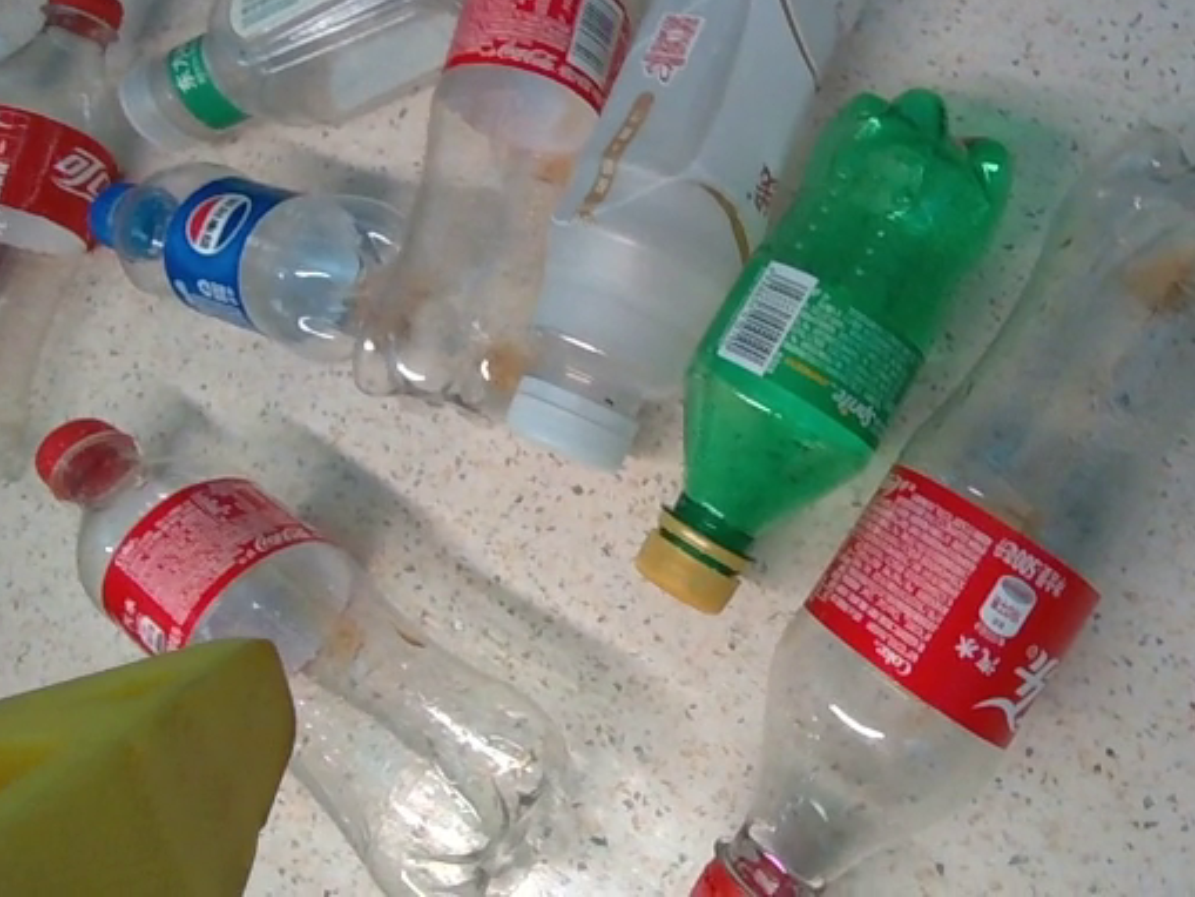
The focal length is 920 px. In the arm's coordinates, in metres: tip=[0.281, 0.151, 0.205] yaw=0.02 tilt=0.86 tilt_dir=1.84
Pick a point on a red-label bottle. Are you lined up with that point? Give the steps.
Red-label bottle: pixel (961, 604)
Spot straight below the gripper: (903, 690)
Offset right in the picture ≈ 0.014 m
Offset up in the picture ≈ 0.019 m
Picture right, in the arm's axes = (cos(yaw), sin(yaw)) = (cos(0.02), sin(0.02)) = (1.000, 0.020)
Picture up, in the arm's axes = (-sin(yaw), cos(yaw)) = (-0.020, 1.000)
Move = offset right · picture right + offset up · picture up = 0.014 · (1.000, 0.020) + 0.019 · (-0.020, 1.000) = (0.014, 0.019) m
Target = tip + move = (0.281, 0.151) + (0.014, 0.019) = (0.295, 0.170) m
Distance to move = √(0.014² + 0.019²) = 0.024 m
Lined up (within 0.02 m)? 0.024 ≥ 0.02, so no
